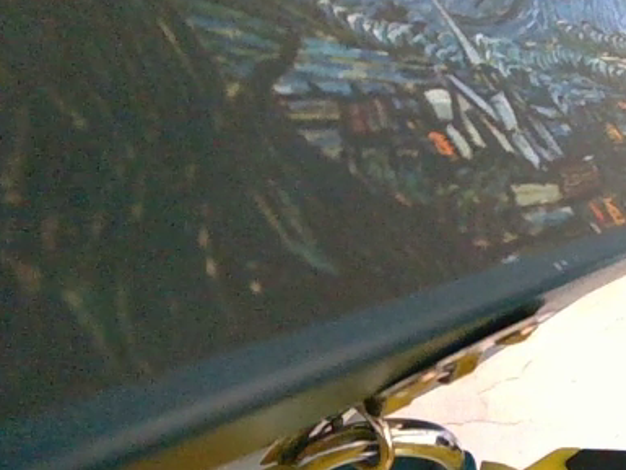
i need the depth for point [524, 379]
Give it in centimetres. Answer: 28
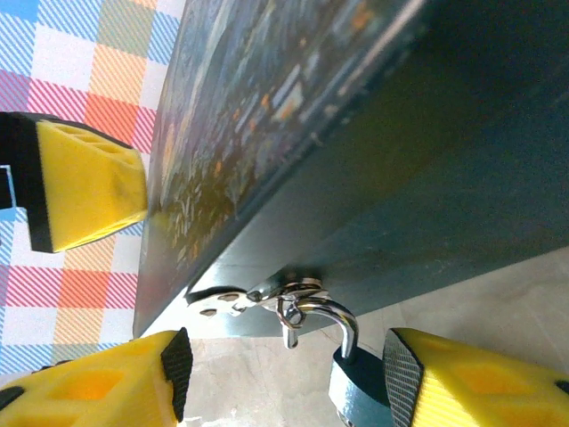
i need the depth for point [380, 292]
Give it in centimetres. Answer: 10
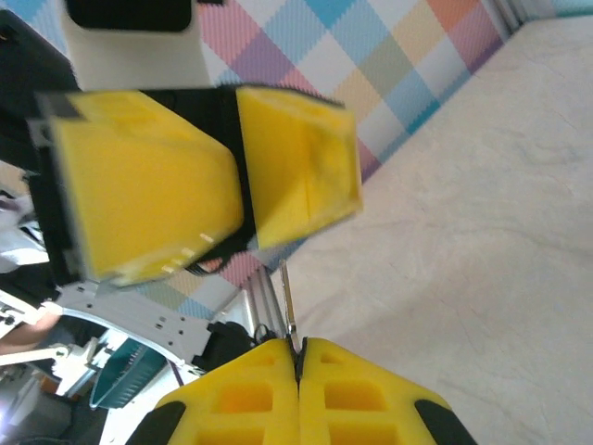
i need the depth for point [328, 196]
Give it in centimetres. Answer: 9
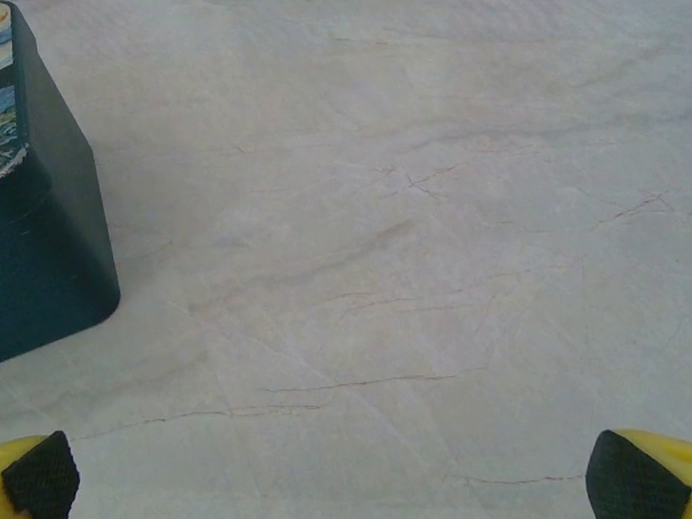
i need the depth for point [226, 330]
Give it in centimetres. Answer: 19
